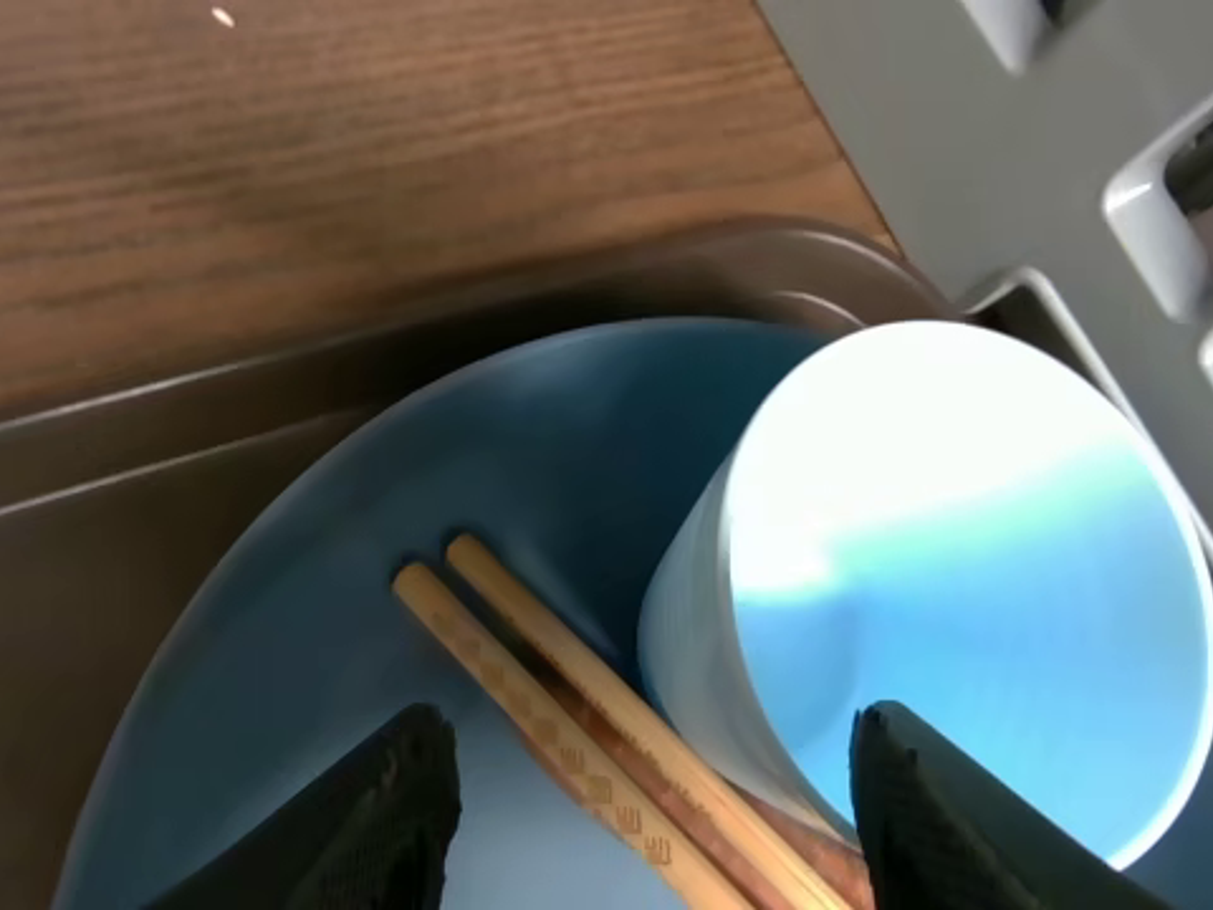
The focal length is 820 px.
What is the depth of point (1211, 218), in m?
0.175
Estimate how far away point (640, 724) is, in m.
0.151
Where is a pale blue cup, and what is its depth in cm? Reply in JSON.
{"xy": [936, 557], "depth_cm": 15.7}
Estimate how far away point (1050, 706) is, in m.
0.128
